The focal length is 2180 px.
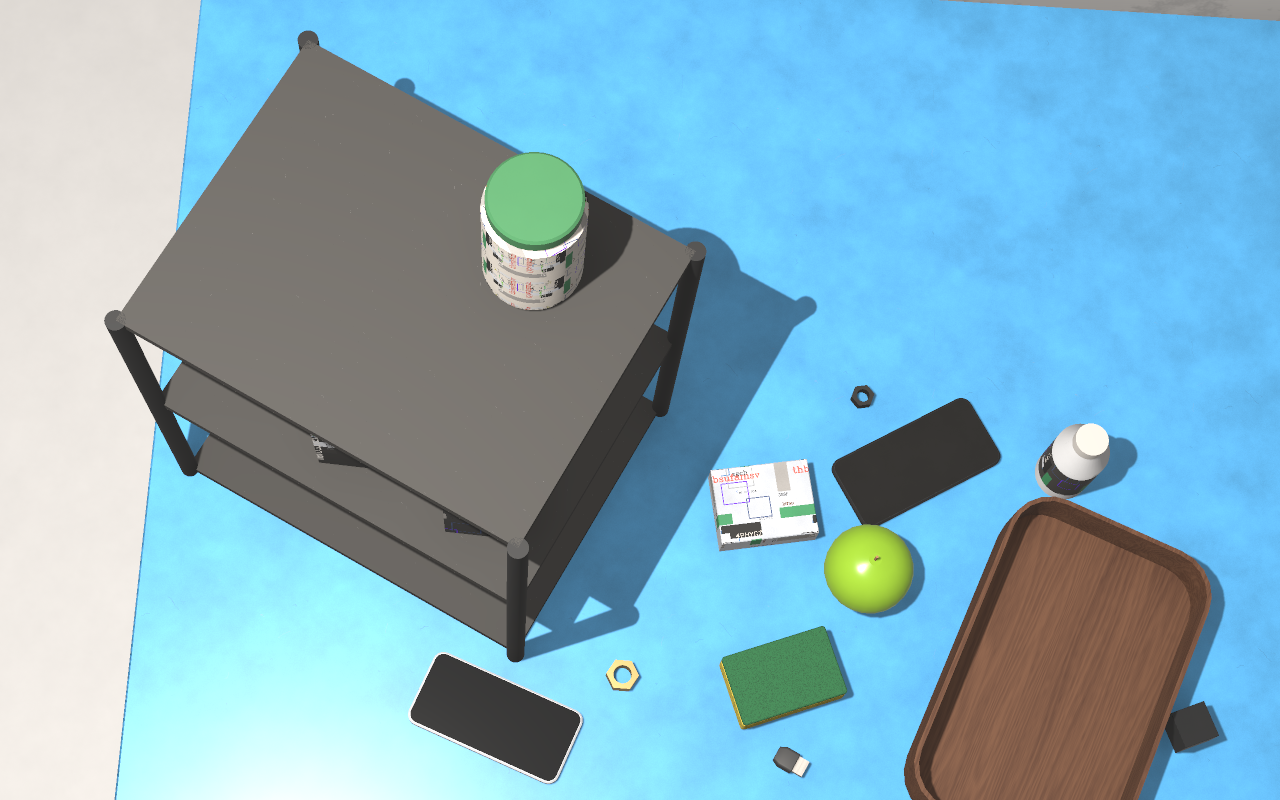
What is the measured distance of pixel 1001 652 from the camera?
201.1 centimetres

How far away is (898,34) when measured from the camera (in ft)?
7.212

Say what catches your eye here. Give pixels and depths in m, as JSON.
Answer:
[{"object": "nut", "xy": [863, 390], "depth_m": 2.075}, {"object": "block", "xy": [1190, 727], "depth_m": 1.969}]

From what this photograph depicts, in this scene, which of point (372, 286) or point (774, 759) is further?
point (774, 759)

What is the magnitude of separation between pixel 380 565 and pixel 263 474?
0.139 m

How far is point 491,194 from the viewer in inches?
60.46

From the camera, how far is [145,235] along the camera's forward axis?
2.795m

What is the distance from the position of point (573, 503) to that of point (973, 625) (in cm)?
43.2

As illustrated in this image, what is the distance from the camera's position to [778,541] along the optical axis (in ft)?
6.628

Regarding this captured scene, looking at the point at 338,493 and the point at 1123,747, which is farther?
the point at 1123,747

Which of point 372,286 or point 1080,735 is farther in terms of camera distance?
point 1080,735

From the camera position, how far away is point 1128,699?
2004 millimetres

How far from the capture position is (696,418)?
206.4 cm

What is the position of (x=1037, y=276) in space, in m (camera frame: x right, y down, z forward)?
(0.387, -0.120, 2.128)

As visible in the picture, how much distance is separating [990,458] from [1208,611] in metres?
0.243

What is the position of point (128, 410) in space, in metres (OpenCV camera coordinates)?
(-0.638, 0.013, 2.724)

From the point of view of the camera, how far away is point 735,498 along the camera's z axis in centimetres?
201.2

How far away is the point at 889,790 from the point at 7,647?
3.892ft
